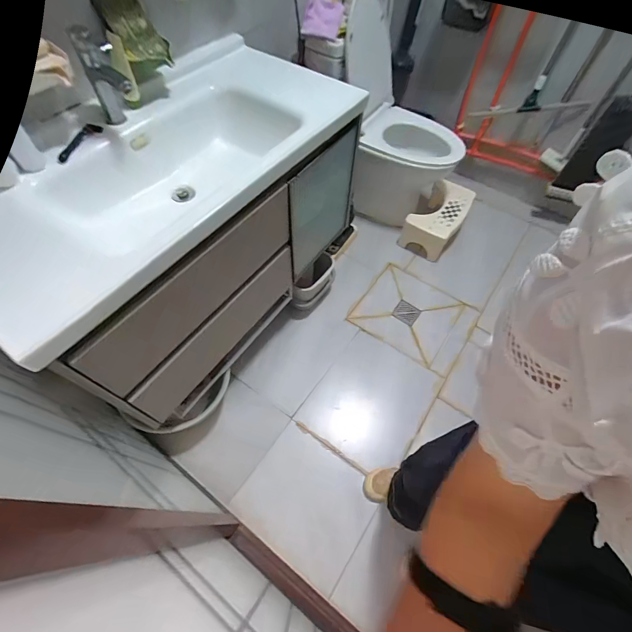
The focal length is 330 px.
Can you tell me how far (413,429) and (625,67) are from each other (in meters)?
1.761

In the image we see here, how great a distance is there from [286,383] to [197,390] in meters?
0.329

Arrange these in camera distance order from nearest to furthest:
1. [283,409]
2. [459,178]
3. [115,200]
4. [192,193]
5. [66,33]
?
[66,33], [115,200], [192,193], [283,409], [459,178]

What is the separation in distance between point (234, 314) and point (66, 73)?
745mm

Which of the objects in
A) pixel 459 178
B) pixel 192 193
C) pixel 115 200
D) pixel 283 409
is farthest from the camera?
pixel 459 178

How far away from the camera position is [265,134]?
99.9cm

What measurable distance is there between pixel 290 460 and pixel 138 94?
1.150 metres

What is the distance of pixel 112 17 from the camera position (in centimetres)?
74.3

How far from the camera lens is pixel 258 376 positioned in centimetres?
128.5

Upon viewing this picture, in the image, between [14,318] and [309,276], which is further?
[309,276]

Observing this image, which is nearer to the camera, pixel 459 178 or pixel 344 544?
pixel 344 544

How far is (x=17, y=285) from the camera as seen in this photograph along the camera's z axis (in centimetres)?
72.6

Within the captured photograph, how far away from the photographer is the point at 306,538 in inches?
40.53

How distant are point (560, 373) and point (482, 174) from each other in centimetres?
223.7

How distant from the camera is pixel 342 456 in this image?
1.171 metres

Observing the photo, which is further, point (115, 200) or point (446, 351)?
point (446, 351)

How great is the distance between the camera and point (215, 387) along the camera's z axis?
3.958 feet

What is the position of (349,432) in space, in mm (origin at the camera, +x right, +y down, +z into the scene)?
(124, 440, 1246)

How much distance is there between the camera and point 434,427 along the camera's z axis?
1234mm

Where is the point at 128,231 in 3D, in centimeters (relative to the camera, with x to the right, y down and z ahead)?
(-50.9, -23.0, 90.0)

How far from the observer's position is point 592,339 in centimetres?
14.5

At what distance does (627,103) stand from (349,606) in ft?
7.199

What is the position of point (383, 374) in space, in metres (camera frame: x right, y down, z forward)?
(0.275, 0.237, 1.338)
